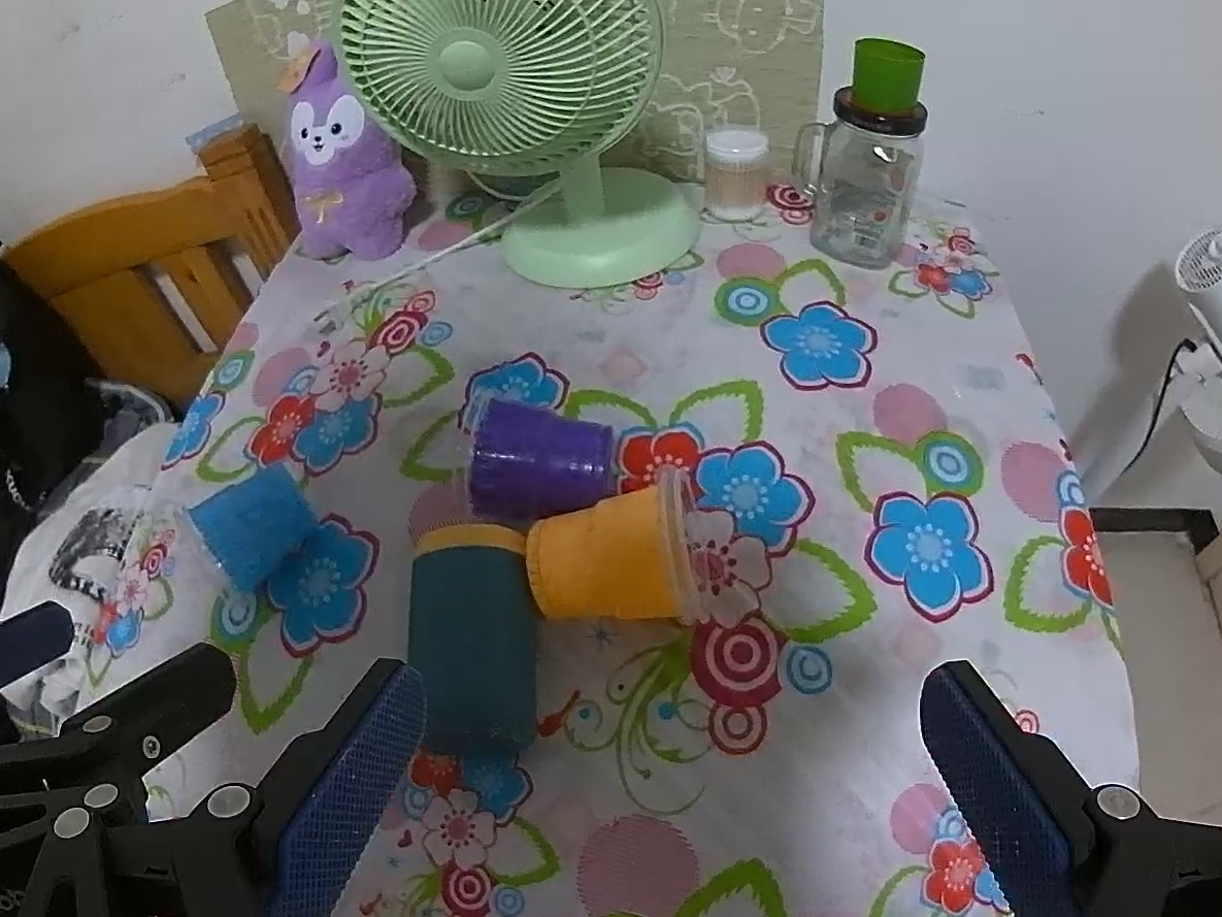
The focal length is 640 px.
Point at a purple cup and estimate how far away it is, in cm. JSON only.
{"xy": [535, 461], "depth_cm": 33.0}
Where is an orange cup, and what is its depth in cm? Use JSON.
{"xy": [611, 559], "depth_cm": 29.3}
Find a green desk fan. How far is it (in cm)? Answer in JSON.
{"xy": [501, 28], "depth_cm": 27.4}
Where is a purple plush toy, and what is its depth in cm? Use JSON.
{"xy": [353, 187], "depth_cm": 47.9}
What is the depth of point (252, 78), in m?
0.447
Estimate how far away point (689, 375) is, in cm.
43.4
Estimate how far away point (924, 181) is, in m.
0.561
